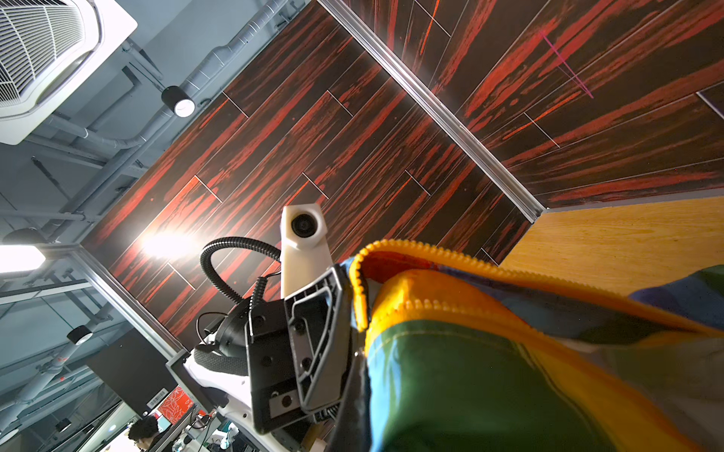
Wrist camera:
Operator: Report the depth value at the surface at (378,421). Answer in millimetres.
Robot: 63 millimetres
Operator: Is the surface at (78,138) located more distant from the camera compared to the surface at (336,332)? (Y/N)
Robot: Y
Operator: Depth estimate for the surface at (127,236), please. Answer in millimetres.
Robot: 744 millimetres
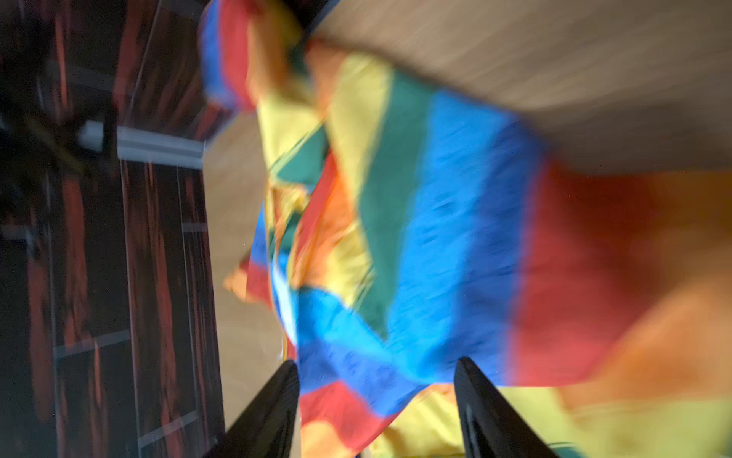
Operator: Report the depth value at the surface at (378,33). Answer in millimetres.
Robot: 286 millimetres
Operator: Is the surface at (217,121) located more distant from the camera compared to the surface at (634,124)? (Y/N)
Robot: Y
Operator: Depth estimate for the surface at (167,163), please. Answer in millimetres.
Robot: 697 millimetres
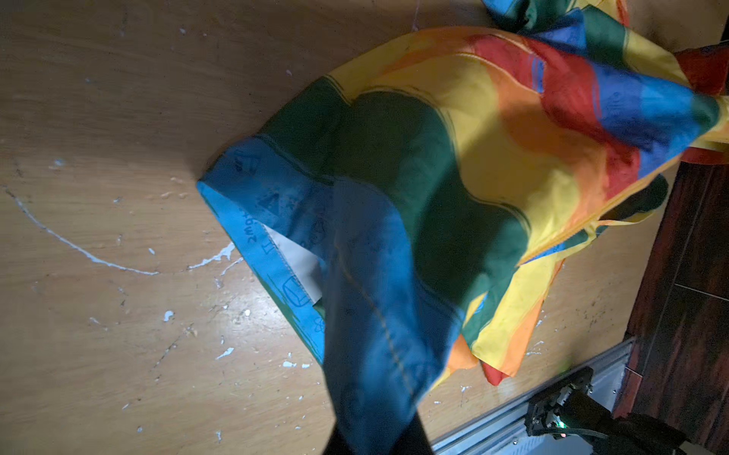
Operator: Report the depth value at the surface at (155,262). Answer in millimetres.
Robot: 156 millimetres
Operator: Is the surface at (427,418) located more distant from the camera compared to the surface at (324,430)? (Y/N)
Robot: Y
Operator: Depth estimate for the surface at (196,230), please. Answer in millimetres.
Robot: 162 millimetres
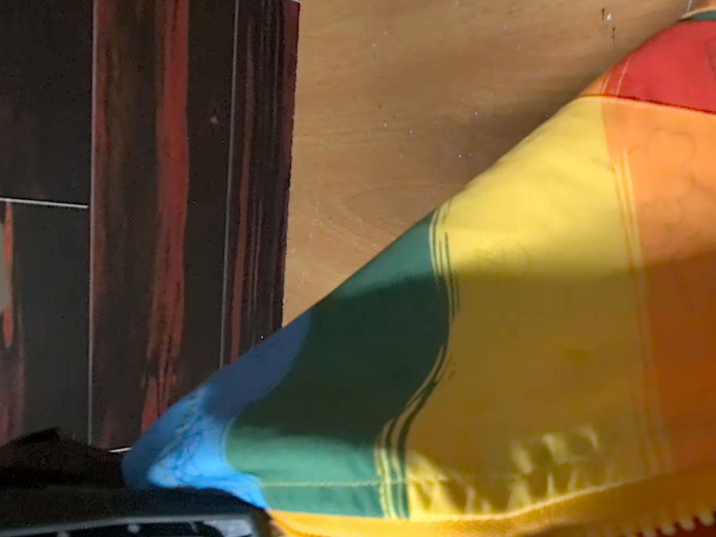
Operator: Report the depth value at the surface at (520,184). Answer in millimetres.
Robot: 163 millimetres
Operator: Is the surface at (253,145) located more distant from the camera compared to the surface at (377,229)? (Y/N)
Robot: Y
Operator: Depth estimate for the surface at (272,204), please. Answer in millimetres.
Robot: 679 millimetres
